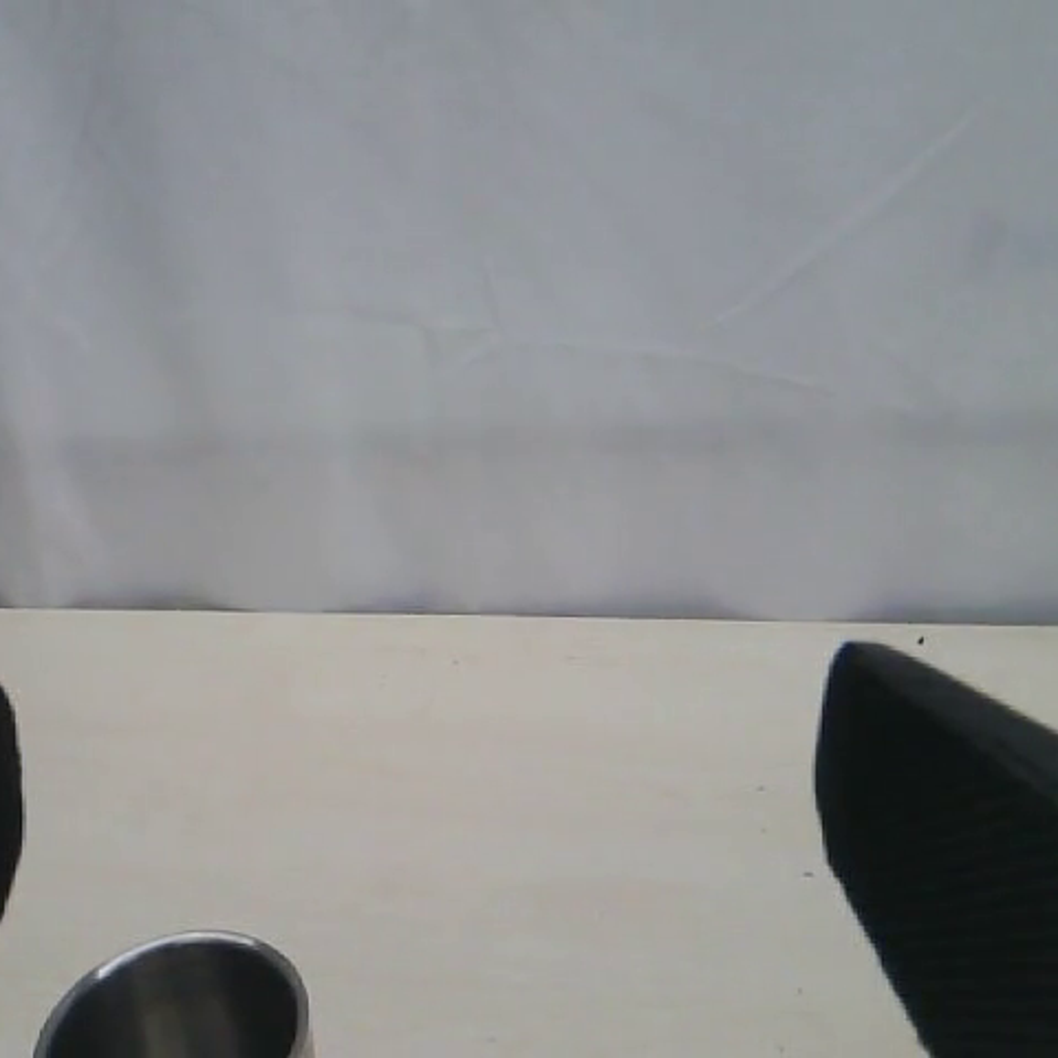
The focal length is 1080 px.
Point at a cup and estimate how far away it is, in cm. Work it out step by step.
Position in the image: (186, 992)
Endpoints: (67, 995), (305, 995)
Size in the image = 305 - 67 = 238 px
Physical size ≈ 6.7 cm
Distance from the camera = focal length · physical size / size in the image = 1080 · 6.7 / 238 = 30.4 cm
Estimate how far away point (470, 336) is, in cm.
63.7
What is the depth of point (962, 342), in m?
0.58
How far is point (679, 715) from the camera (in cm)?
56.8
